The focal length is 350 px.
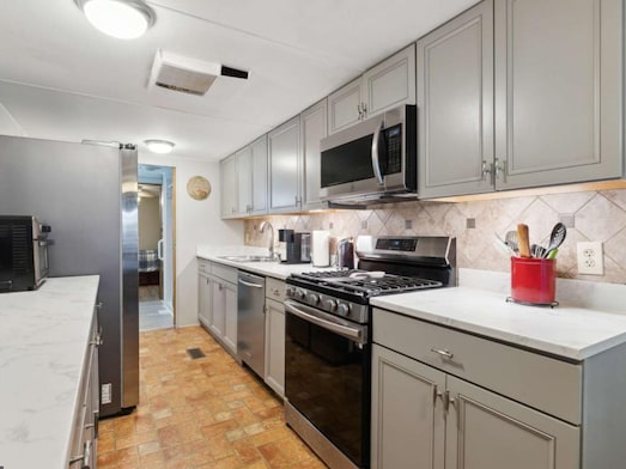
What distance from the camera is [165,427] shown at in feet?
6.94

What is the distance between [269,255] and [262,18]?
2.74m

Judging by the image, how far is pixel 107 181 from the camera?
2.25 metres

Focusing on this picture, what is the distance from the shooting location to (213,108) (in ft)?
8.88

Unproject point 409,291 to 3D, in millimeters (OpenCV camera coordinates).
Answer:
(468, 276, 1684)

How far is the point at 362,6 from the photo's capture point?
4.88 feet

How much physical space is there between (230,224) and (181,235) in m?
0.66

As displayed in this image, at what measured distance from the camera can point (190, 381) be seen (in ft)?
9.07

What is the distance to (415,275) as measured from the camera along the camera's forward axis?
2.02 meters

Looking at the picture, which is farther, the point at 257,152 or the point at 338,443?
the point at 257,152

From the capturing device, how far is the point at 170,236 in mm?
4821

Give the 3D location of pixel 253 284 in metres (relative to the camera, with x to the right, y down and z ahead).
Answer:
(-0.46, 0.38, 2.67)

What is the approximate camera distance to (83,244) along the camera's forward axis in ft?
7.23

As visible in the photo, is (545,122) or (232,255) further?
(232,255)

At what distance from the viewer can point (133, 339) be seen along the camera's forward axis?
2356 mm

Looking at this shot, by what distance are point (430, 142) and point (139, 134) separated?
291 centimetres

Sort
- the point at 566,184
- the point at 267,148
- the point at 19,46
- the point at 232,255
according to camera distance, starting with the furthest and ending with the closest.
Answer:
the point at 232,255, the point at 267,148, the point at 19,46, the point at 566,184

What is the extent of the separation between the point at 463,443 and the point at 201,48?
2118mm

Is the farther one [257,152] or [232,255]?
[232,255]

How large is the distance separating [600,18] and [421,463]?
64.5 inches

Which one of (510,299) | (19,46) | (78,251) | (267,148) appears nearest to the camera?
(510,299)

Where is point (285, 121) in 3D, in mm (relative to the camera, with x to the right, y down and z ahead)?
(-238, -966, 2972)

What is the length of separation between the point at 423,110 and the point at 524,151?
0.55 m
